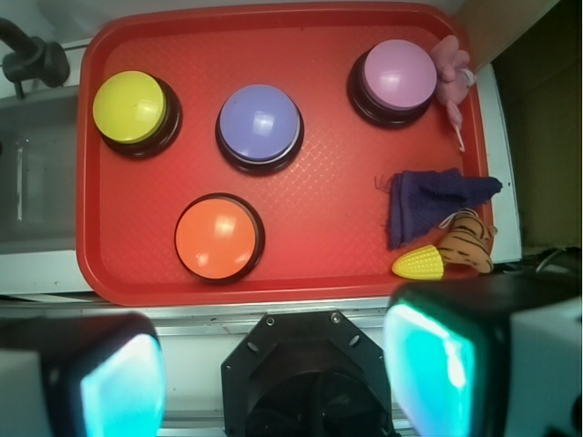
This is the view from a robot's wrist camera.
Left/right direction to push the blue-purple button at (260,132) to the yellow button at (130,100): left.
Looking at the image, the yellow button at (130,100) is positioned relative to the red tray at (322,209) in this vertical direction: up.
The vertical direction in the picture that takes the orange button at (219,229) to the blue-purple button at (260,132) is up.
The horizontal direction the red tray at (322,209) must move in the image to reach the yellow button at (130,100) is left.
